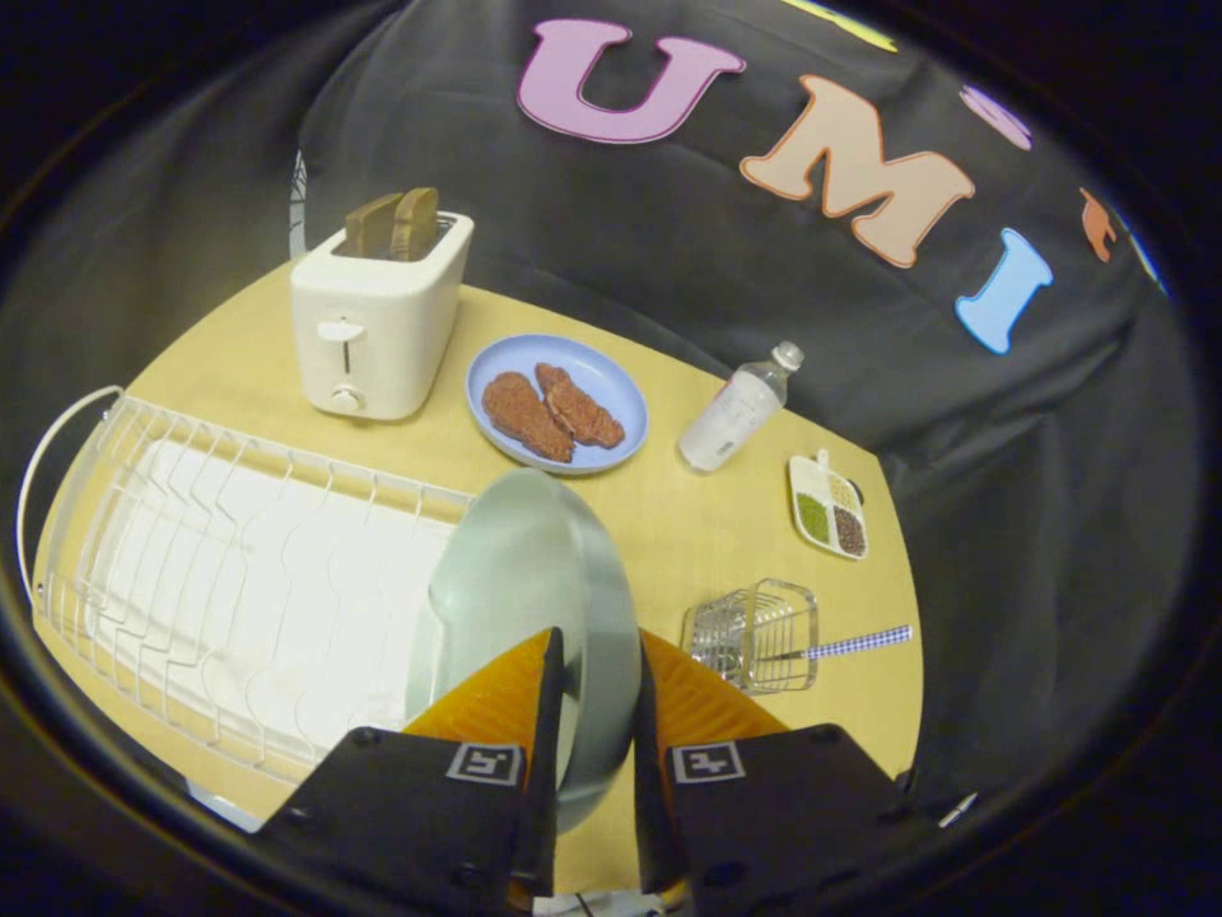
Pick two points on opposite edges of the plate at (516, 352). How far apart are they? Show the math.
Real span ≈ 21.2 cm
Edges: (467, 377), (646, 432)
Span in pixels = √((646 - 467)² + (432 - 377)²) = 187 px
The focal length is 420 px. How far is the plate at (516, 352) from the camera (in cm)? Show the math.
Depth = focal length · real span / span in pixels = 420 · 21.2 / 187 = 47.6 cm
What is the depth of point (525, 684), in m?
0.10
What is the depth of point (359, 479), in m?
0.32
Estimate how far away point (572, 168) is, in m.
0.47
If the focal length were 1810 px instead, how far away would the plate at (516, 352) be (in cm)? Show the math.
Depth = focal length · real span / span in pixels = 1810 · 21.2 / 187 = 205.2 cm
